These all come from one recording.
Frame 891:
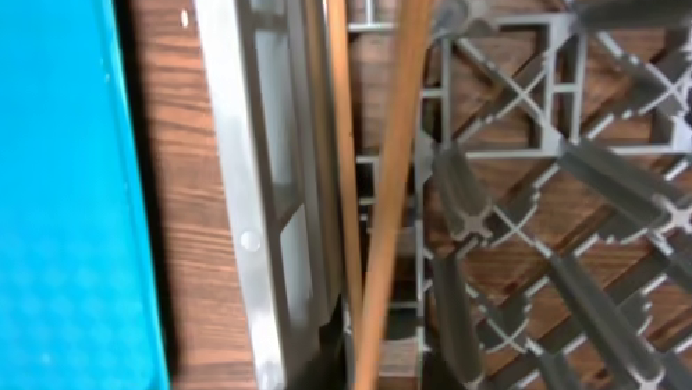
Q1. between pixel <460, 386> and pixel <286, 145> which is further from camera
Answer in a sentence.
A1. Between pixel <460, 386> and pixel <286, 145>, the object deeper in the scene is pixel <286, 145>.

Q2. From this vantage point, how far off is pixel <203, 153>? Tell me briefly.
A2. The distance from the camera to pixel <203, 153> is 0.219 meters.

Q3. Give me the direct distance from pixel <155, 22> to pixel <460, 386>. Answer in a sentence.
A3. The direct distance between pixel <155, 22> and pixel <460, 386> works out to 0.196 meters.

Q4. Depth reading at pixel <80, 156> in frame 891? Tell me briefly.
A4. The camera depth at pixel <80, 156> in frame 891 is 0.225 meters.

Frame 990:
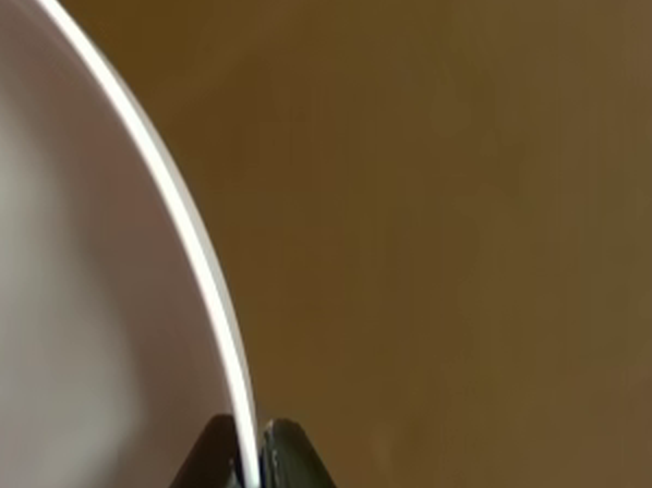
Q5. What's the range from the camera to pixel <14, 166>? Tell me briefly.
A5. Looking through the camera, pixel <14, 166> is about 0.104 meters away.

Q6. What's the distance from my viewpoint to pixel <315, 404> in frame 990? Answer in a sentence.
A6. From where the picture was taken, pixel <315, 404> in frame 990 is about 0.475 meters away.

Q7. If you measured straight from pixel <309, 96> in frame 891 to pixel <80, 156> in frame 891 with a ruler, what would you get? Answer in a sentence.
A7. From pixel <309, 96> in frame 891 to pixel <80, 156> in frame 891 it is 0.140 meters.

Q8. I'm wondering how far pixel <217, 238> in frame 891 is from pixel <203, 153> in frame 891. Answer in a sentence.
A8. Going straight from pixel <203, 153> in frame 891 to pixel <217, 238> in frame 891 covers 0.044 meters.

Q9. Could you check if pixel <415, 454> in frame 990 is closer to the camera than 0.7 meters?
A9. Yes.

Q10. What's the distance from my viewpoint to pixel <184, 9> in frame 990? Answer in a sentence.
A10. Along the camera's viewing axis, pixel <184, 9> in frame 990 is 0.426 meters out.

